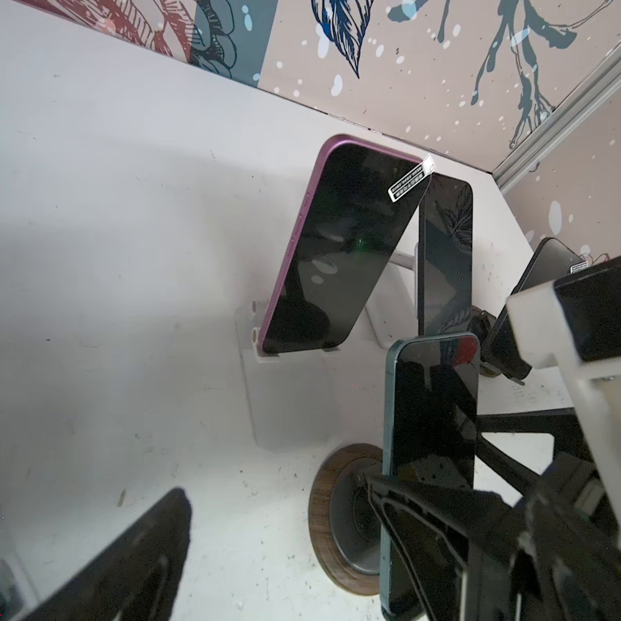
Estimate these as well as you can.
Measuring the gap starting at the gripper and ending at the black phone near column 553, row 262, which direction would the ruler point, from the camera's view, right or left? -> Right
To guard the black phone near column 553, row 262 against a sideways collision with the purple phone near column 350, row 227, on which side of the black phone near column 553, row 262 should a bumper go, left or right? -> Left
